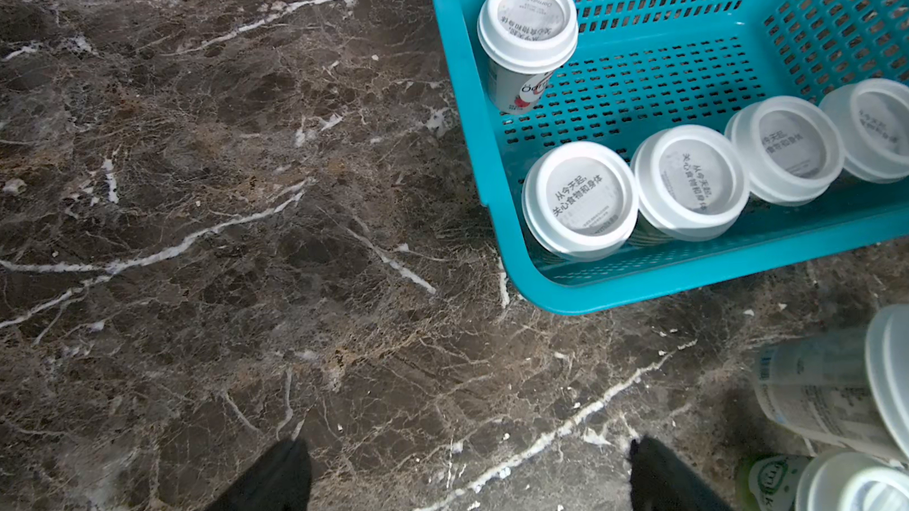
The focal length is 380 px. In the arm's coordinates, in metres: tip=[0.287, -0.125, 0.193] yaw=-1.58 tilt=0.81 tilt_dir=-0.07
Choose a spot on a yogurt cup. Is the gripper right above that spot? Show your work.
Yogurt cup: pixel (529, 24)
Spot straight below the gripper: (454, 410)
Gap right in the image ≈ 0.051 m
Gap up in the image ≈ 0.246 m
Image right, in the arm's axes = (cos(yaw), sin(yaw)) = (cos(-1.58), sin(-1.58)) = (-0.009, -1.000)
Image up, in the arm's axes = (-sin(yaw), cos(yaw)) = (1.000, -0.009)
Move = gap right × image right + gap up × image up = 0.051 × (-0.009, -1.000) + 0.246 × (1.000, -0.009) = (0.246, -0.053) m
New position = tip + move = (0.287, -0.125) + (0.246, -0.053) = (0.533, -0.178) m
Distance to move = √(0.246² + (-0.053)²) = 0.252 m
Lined up (within 0.02 m)? 0.252 ≥ 0.02, so no
